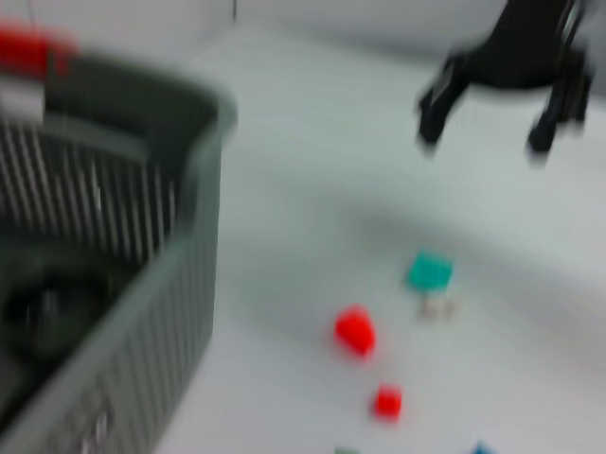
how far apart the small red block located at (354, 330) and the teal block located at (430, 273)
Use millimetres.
97 millimetres
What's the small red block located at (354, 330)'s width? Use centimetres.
3.2 centimetres
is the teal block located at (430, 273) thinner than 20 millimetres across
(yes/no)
No
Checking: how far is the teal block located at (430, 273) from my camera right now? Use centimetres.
46.4 centimetres
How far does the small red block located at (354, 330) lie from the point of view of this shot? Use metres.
0.403 metres
